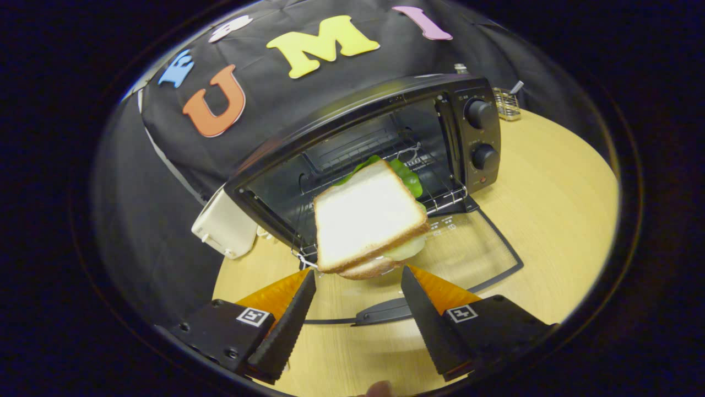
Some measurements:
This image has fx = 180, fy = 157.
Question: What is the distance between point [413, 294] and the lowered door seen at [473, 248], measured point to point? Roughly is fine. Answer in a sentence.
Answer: The lowered door seen at [473, 248] lies at a distance from point [413, 294] of about 13 centimetres.

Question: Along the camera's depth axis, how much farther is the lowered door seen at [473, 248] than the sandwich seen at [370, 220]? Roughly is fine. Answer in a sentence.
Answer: Subtracting the depth of the sandwich seen at [370, 220] from that of the lowered door seen at [473, 248] gives 3 centimetres.

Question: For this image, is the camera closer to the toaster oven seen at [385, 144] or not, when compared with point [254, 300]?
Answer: no

